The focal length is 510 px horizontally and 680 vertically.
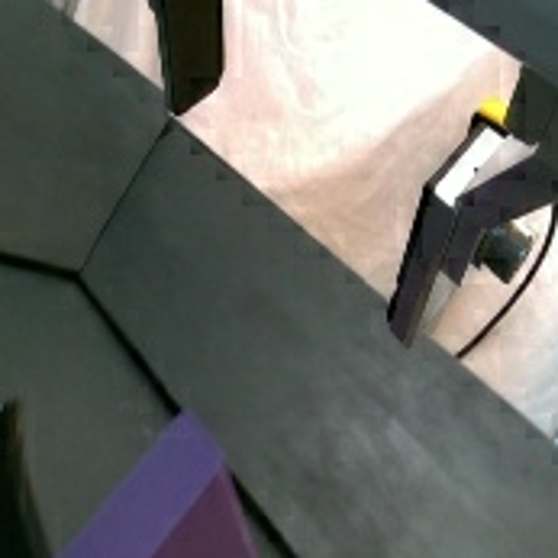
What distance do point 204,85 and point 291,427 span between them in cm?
28.2

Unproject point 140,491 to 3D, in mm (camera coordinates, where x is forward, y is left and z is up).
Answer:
(149, 42, -48)

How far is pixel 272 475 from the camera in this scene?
380mm

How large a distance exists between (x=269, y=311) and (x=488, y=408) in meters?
0.196

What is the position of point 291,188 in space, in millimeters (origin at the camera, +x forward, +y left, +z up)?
(624, -15, 83)

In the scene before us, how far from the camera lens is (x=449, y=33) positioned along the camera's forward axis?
571 millimetres

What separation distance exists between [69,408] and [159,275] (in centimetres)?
17.1

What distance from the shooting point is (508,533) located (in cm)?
36.3

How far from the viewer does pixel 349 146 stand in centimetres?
60.0

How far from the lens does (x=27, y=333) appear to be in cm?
36.8

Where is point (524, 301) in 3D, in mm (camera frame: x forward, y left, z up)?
(518, -247, -17)

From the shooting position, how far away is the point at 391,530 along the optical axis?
0.361m

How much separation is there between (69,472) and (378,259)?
39.1 centimetres

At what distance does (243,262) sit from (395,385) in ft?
0.559

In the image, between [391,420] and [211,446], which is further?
[391,420]

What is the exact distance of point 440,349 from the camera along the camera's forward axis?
45.0cm

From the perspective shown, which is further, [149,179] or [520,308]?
[149,179]

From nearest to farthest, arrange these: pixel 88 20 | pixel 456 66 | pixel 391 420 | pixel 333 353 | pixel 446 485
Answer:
pixel 446 485 → pixel 391 420 → pixel 333 353 → pixel 456 66 → pixel 88 20

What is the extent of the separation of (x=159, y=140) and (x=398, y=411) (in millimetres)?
374

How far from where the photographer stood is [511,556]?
35.4 cm

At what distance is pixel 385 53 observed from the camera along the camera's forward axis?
1.954 feet

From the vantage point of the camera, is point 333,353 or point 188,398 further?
point 333,353

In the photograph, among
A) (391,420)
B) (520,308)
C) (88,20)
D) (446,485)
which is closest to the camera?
(446,485)
